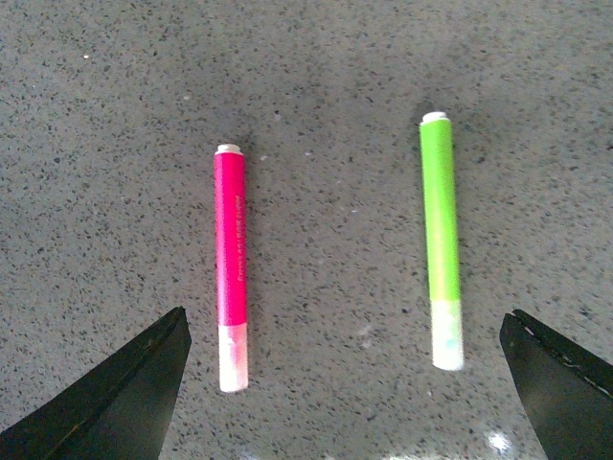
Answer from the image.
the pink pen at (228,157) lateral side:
left
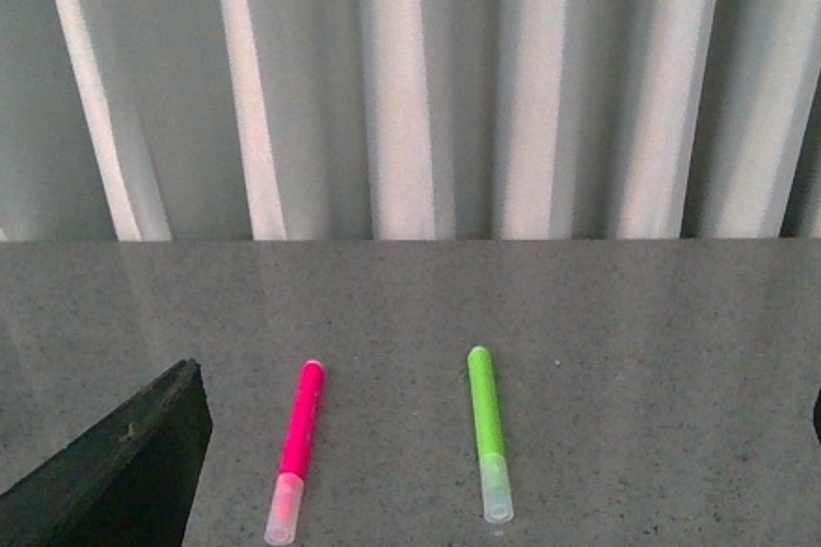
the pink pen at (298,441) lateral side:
left
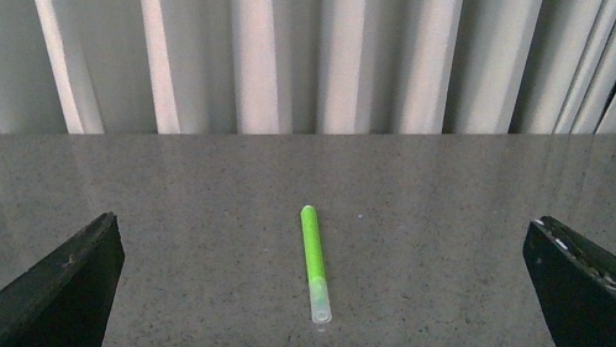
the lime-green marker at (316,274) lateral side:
right
